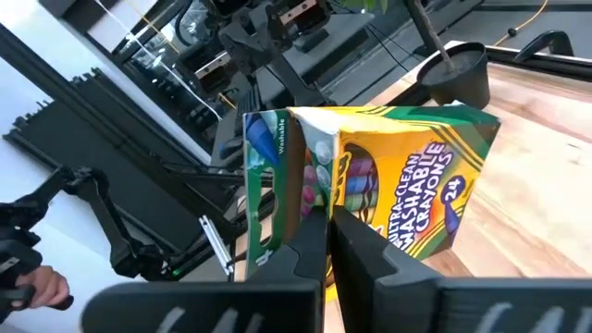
Prompt: Estimate how far from the lens point (64, 19) is.
A. 298.4cm B. 467.6cm
Response: A. 298.4cm

Prompt: Give me the depth of point (485, 90).
A. 52.6cm B. 90.9cm C. 271.3cm D. 157.0cm
Response: A. 52.6cm

Prompt: I'm checking: point (127, 118) further than 600cm from the camera?
A. No B. Yes
Response: A. No

Prompt: Which is more close to camera, point (236, 159) or point (58, 222)?
A. point (58, 222) B. point (236, 159)
Response: B. point (236, 159)

Prompt: Find which of point (224, 233) and point (523, 171) lies farther from the camera.
A. point (523, 171) B. point (224, 233)
Response: B. point (224, 233)

Prompt: What's the spatial distance between point (485, 90) and point (58, 222)?
A. 321.9cm B. 538.6cm C. 901.2cm
Response: A. 321.9cm

